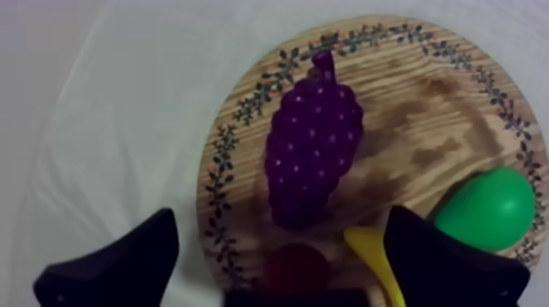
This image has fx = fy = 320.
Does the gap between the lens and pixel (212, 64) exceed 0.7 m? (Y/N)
N
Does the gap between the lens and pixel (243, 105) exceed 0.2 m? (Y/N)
Y
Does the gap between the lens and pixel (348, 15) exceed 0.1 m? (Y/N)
Y
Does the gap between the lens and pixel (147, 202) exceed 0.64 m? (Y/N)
N
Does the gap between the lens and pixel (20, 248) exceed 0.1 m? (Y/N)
Y
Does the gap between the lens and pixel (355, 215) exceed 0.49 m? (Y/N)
N
